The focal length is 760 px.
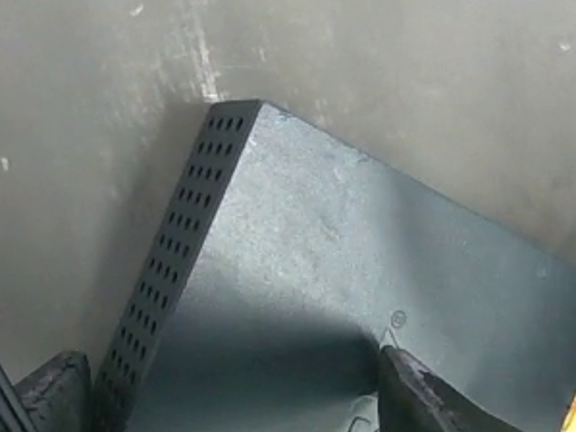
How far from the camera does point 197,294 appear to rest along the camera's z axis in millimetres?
129

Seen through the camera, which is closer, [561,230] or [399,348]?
[399,348]

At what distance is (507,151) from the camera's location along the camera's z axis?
18.9 cm

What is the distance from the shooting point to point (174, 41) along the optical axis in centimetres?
15.0

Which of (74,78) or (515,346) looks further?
(515,346)

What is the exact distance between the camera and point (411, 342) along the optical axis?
0.150 metres

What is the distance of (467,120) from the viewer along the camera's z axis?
182 mm

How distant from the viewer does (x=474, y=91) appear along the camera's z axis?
18.2 centimetres

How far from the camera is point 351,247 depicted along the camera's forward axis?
0.142m

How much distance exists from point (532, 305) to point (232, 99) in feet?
0.253

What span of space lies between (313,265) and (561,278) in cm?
6.1

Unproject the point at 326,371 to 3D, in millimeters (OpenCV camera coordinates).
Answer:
(7, 29, 142)

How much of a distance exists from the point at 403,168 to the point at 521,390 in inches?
2.18

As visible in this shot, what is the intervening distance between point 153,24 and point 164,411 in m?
0.074

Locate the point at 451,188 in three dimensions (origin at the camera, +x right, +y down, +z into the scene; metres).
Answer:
(0.038, -0.006, 0.183)

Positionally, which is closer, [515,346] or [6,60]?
[6,60]

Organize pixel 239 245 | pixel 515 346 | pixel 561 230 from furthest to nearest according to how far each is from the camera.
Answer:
1. pixel 561 230
2. pixel 515 346
3. pixel 239 245

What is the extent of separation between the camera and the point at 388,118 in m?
0.173

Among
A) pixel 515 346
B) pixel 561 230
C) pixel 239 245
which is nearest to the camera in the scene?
pixel 239 245

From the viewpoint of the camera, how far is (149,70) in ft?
0.486

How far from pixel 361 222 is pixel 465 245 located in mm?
25

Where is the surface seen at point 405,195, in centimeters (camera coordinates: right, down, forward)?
(2.2, -0.4, 14.6)
